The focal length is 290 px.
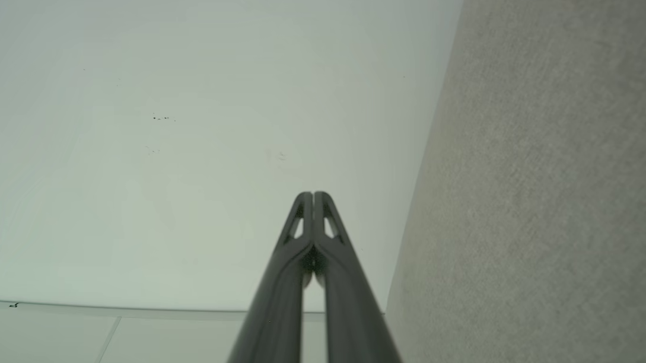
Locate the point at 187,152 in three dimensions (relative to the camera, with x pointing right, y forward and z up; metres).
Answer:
(-0.307, 0.641, 0.067)

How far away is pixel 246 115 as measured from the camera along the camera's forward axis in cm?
58.9

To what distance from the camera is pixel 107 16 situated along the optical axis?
48.4cm

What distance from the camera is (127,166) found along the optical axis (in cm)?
66.7

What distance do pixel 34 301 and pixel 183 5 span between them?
1.154 metres

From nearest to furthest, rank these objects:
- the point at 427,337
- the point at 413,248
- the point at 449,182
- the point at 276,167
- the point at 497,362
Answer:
the point at 497,362 < the point at 449,182 < the point at 427,337 < the point at 413,248 < the point at 276,167

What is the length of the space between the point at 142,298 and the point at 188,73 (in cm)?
85.3

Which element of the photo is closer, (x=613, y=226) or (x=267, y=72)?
(x=613, y=226)

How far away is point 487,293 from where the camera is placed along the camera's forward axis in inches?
9.50

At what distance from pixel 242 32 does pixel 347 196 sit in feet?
1.349

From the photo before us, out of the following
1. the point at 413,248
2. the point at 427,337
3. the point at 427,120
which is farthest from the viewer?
the point at 427,120

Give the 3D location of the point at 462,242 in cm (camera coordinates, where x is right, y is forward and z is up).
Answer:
(13.5, 28.4, -5.9)

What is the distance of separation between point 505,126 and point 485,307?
0.149m

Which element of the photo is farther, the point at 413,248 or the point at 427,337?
the point at 413,248

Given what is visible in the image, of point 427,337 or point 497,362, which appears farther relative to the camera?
point 427,337

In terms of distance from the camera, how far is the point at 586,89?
0.153 metres

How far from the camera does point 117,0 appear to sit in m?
0.470

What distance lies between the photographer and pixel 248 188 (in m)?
0.698

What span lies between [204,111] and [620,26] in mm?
599

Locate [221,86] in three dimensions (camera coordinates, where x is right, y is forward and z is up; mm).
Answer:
(-197, 555, 185)

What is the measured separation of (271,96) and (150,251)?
24.67 inches

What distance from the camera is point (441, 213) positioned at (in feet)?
1.104

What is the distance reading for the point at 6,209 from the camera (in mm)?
715
